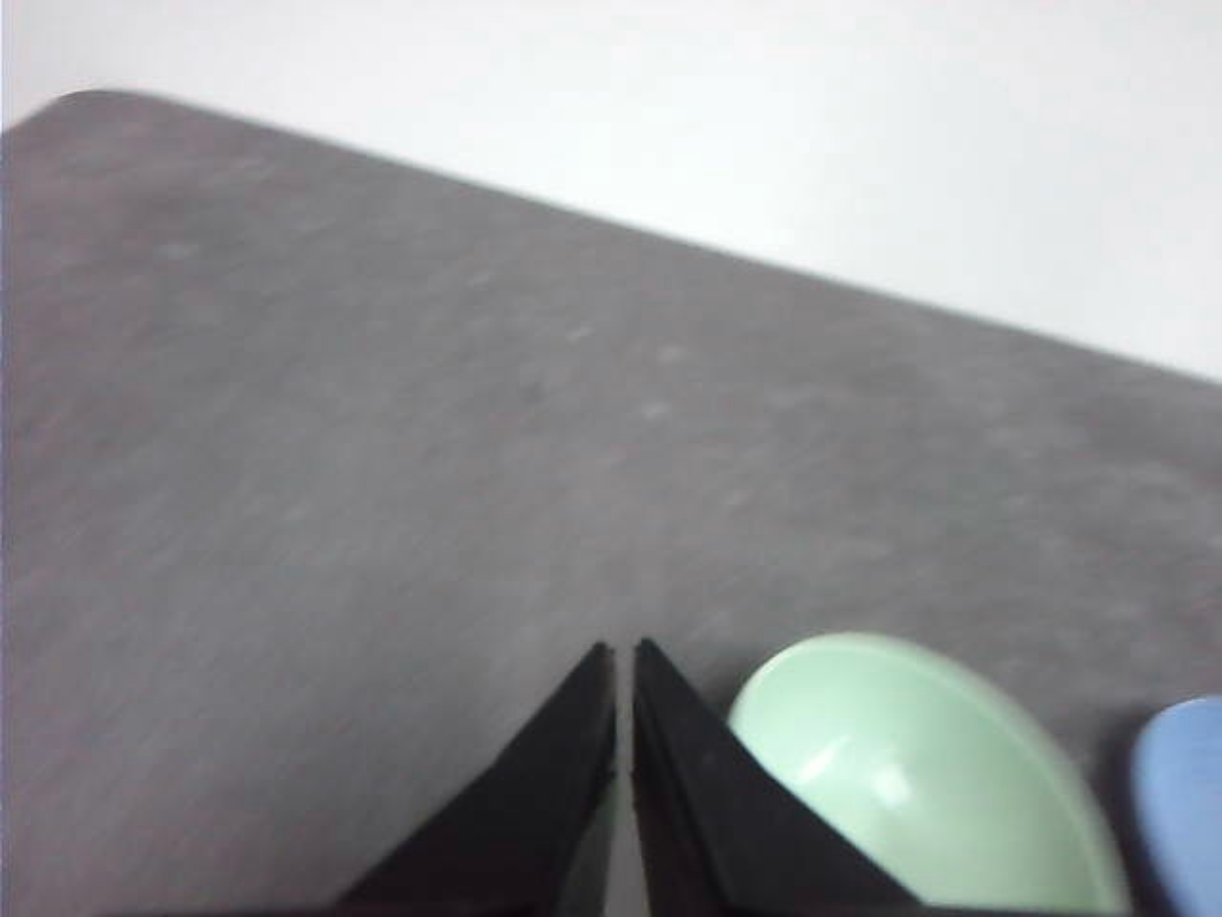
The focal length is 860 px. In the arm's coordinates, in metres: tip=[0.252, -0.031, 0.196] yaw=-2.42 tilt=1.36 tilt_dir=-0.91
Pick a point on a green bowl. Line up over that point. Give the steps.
Green bowl: pixel (917, 784)
Going straight down, the gripper lands: below the image
Error right in the image ≈ 0.171 m
Error up in the image ≈ 0.136 m
Image right, in the arm's axes = (cos(yaw), sin(yaw)) = (cos(-2.42), sin(-2.42)) = (-0.751, -0.661)
Image up, in the arm's axes = (-sin(yaw), cos(yaw)) = (0.661, -0.751)
Move = error right * image right + error up * image up = 0.171 * (-0.751, -0.661) + 0.136 * (0.661, -0.751) = (-0.039, -0.215) m
Goal = tip + move = (0.252, -0.031) + (-0.039, -0.215) = (0.213, -0.246) m
Length of the move = sqrt((-0.039)^2 + (-0.215)^2) = 0.219 m
Lined up to begin with (within 0.02 m)? 0.219 >= 0.02, so no
